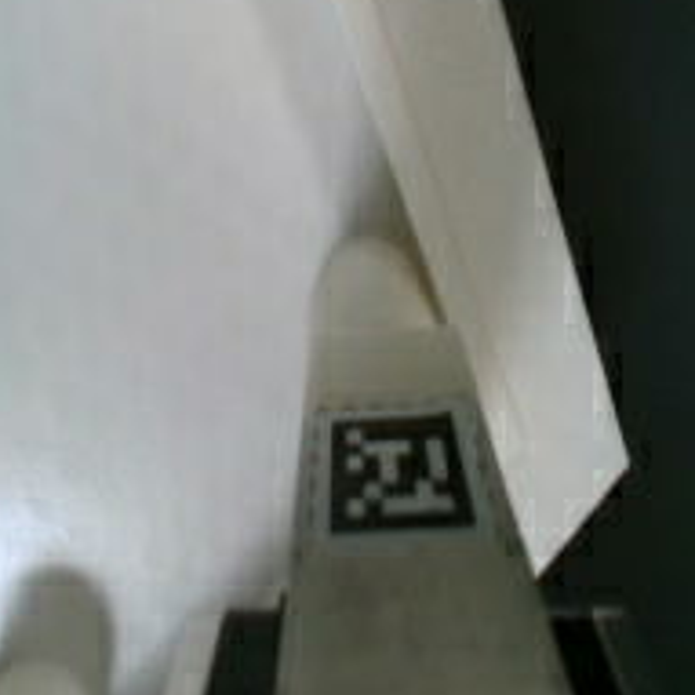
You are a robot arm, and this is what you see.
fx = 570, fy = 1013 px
Please report the distance between the lens and the spot at pixel x=311, y=191. Give it in centimetres. Just the number. 14.0
In this image, is the spot at pixel x=332, y=245 over 20 centimeters away from the camera? No
How far away does the spot at pixel x=518, y=245 sit from the point where this was shot (centimetres)? Just the number. 12.3
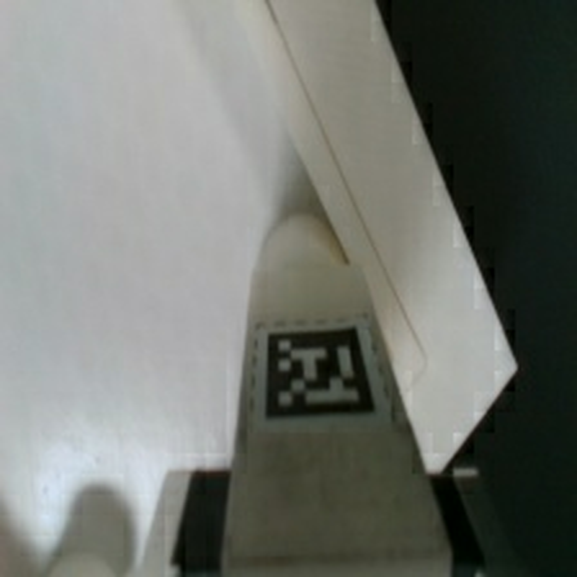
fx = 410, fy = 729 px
Please report the distance between the lens and the leg at x=410, y=225. Give it in centimetres. Just the number. 11.2
In this image, is the spot at pixel x=421, y=29 over 24 centimeters away from the camera? No
How far away does the spot at pixel x=361, y=354 sit from the point where this was shot (centimetres)? Just the number. 8.0
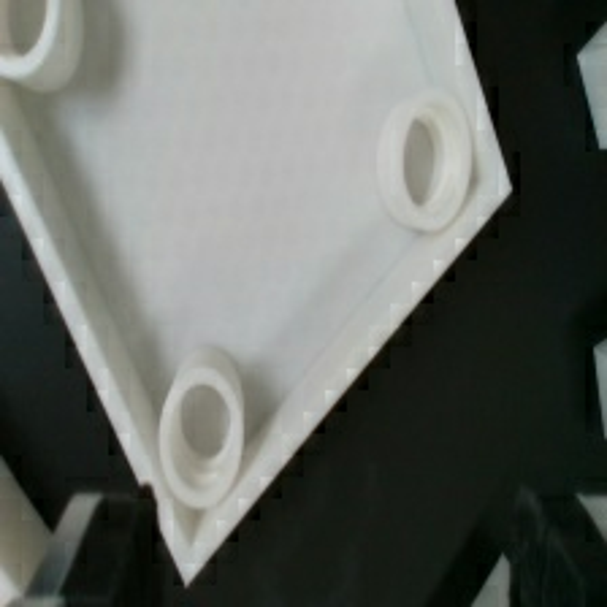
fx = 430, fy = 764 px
Please report the distance between the lens and the spot at pixel x=372, y=256. Give it in centimetres. Just the number. 20.2
In this image, is the panel at x=245, y=245 over 8.4 centimeters away from the camera? Yes
How far away does the round sockets at x=426, y=158 sit from the point where this was shot (centimetres)? Just the number. 19.5
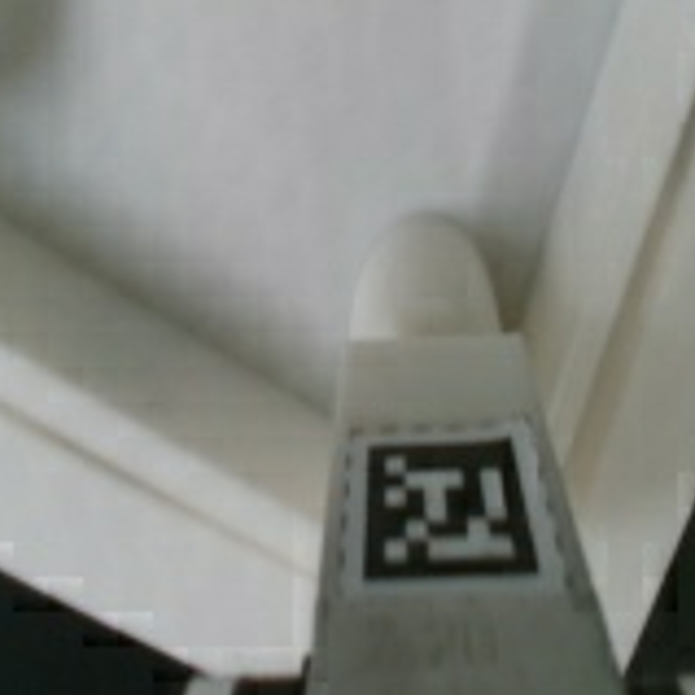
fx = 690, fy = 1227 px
Please report the distance between the lens and the leg at x=443, y=535. Give it in centimetres. Just the number. 7.8
In this image, is the spot at pixel x=426, y=408 over 20 centimeters away from the camera? No
How far away does the spot at pixel x=635, y=115 sit from the point where this was shot (centimetres)? Just the number. 11.5
